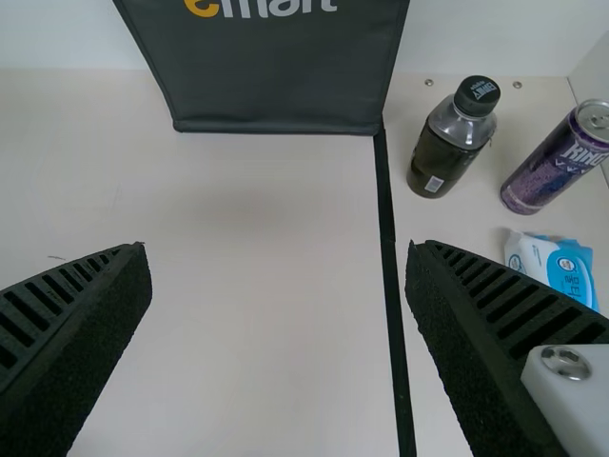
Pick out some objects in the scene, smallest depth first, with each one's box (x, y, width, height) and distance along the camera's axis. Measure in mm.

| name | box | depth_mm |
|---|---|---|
| purple beverage can | [500, 100, 109, 115] | 373 |
| dark plastic bottle | [407, 76, 94, 122] | 399 |
| blue white wipes pack | [504, 231, 95, 80] | 420 |
| dark gray shopping bag | [113, 0, 295, 135] | 450 |

